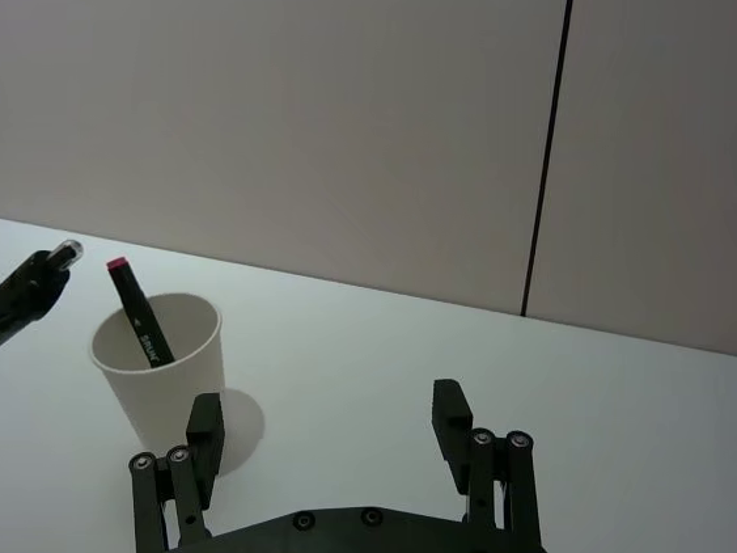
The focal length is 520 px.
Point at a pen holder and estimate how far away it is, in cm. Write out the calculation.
Position in the image: (156, 397)
Edge pixels: (117, 396), (219, 335)
Size in the image = √((219 − 117)² + (396 − 335)²) = 119 px
Actual size ≈ 7.6 cm
Depth = focal length × actual size / size in the image = 520 × 7.6 / 119 = 33.2 cm
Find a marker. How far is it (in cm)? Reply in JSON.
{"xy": [136, 305], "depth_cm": 36.8}
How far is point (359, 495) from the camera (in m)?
0.363
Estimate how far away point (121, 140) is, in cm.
61.6
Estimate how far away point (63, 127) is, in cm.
64.4
